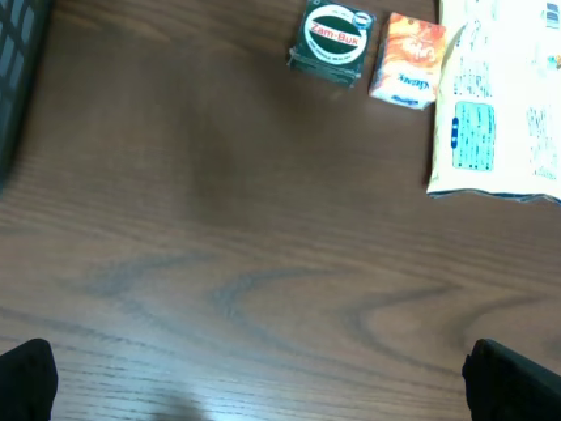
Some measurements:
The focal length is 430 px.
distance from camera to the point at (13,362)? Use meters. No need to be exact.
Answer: 0.08
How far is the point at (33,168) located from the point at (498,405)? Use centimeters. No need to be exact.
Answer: 36
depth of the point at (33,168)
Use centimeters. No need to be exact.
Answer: 33
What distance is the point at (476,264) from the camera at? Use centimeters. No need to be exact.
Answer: 39
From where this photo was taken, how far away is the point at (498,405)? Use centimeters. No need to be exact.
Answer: 8
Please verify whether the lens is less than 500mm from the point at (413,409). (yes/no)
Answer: Yes
